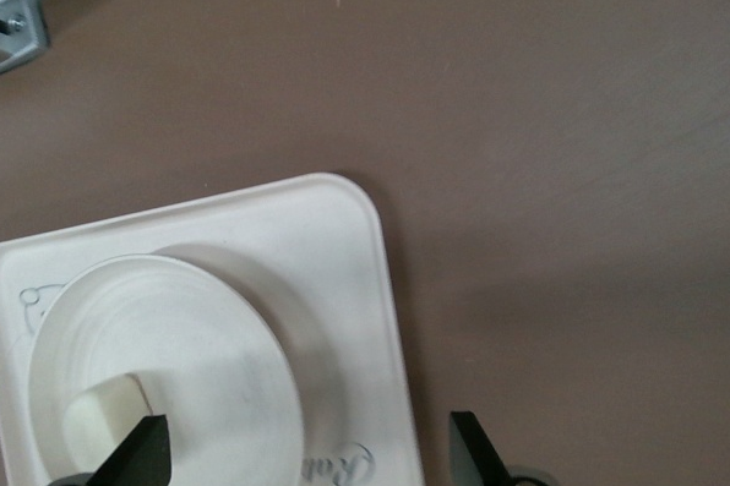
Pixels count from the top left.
the plate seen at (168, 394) lateral displacement from the fingertips	Left 101 mm.
lateral correction for the lettering	Right.
the bun left/right from fingers	Left 150 mm.
fingertip-to-tray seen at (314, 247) distance	127 mm.
the lettering vertical displacement from end effector boresight, wrist camera	Down 83 mm.
